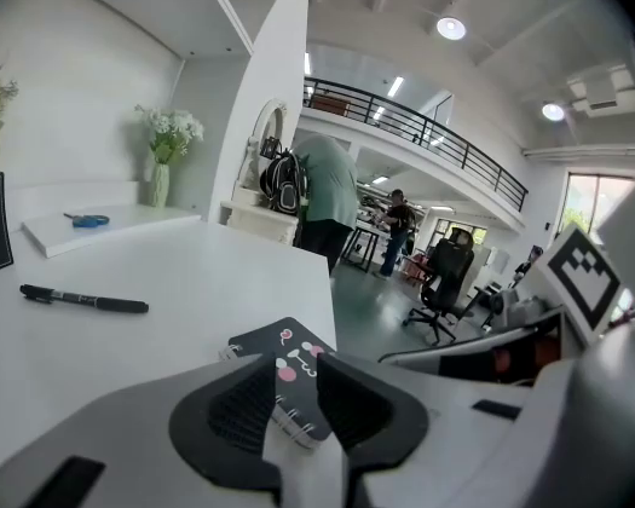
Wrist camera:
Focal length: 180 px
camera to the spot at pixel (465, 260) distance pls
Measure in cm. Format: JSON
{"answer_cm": 147.0}
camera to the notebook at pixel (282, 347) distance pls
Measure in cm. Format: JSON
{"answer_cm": 14.4}
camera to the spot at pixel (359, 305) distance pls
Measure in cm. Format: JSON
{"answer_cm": 211.8}
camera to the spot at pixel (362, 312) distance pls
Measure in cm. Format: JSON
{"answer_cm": 195.3}
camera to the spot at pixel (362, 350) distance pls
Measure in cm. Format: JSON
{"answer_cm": 135.4}
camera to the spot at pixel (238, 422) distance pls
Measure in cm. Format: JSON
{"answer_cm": 5.7}
